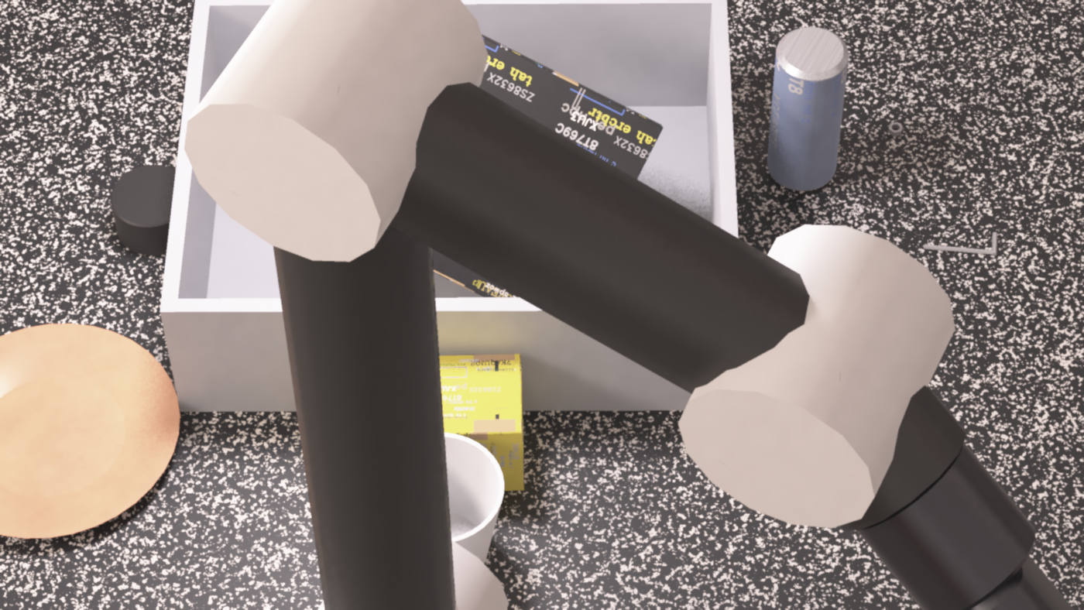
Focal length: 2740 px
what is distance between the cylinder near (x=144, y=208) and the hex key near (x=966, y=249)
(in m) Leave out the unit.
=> 0.62
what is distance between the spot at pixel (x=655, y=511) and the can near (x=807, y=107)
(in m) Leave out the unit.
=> 0.33
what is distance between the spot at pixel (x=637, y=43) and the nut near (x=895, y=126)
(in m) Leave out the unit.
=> 0.22
